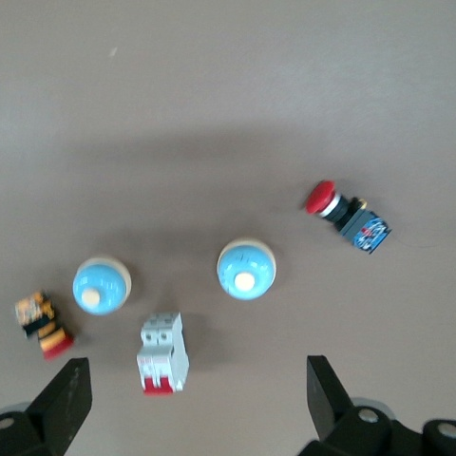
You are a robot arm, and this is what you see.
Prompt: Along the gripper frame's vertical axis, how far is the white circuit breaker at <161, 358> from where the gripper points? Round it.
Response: You'd move 10 cm down.

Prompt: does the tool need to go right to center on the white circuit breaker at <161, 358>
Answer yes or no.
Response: no

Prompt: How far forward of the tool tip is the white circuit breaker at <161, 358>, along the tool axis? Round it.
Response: Still 21 cm.

